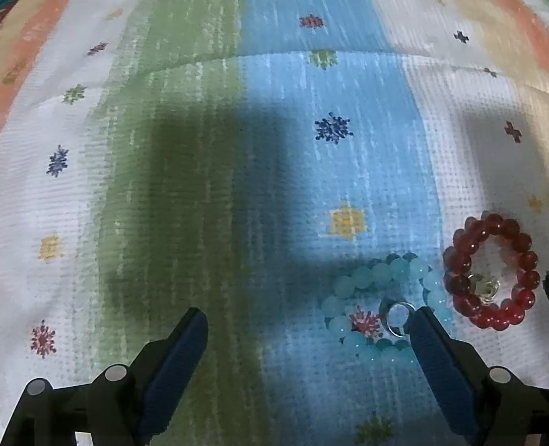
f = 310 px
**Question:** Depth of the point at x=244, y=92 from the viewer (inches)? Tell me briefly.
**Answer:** The estimated depth of the point at x=244, y=92 from the camera is 7.4 in.

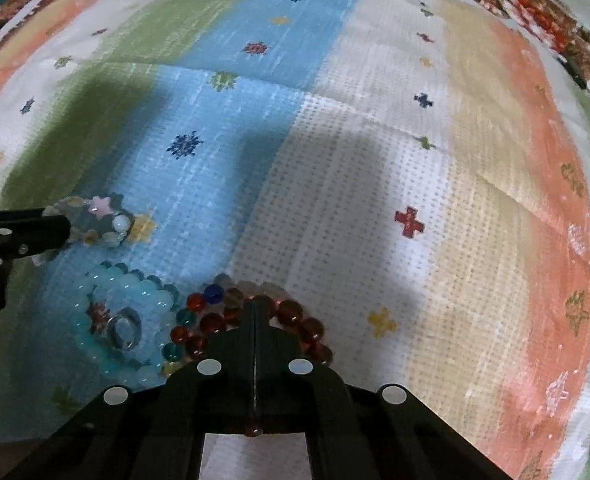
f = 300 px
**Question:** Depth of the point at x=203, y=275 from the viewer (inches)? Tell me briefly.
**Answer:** The estimated depth of the point at x=203, y=275 from the camera is 5.7 in.

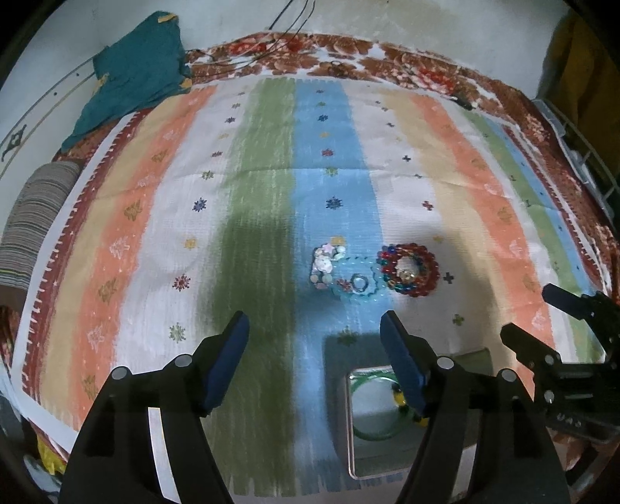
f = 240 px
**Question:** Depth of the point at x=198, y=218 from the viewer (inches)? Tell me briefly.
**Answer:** The estimated depth of the point at x=198, y=218 from the camera is 11.4 in.

